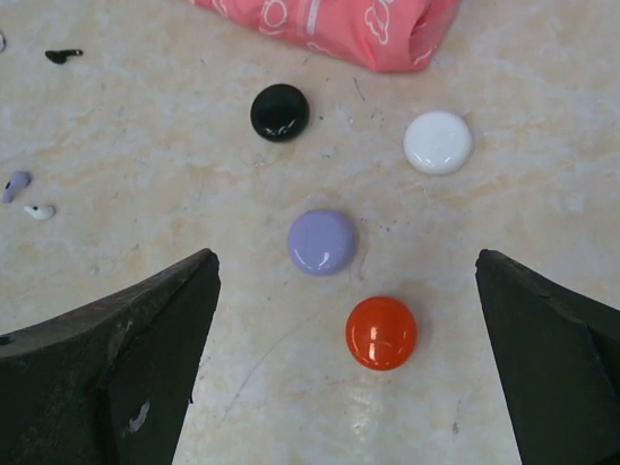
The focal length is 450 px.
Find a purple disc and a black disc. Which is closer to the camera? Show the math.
Purple disc: at (320, 241), depth: about 31.9 cm
Black disc: at (280, 109), depth: about 35.5 cm
Comparison: 31.9 < 35.5
Closer: purple disc
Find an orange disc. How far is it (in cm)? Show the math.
Pixel: (380, 332)
Opposite edges: (381, 296), (381, 370)
Size in the image = 370 - 296 = 74 px
Real size: about 4.8 cm
Distance from the camera = focal length * real size / size in the image = 450 * 4.8 / 74 = 29.2 cm
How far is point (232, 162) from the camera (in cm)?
37.3
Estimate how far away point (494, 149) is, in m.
0.330
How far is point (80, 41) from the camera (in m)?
0.442
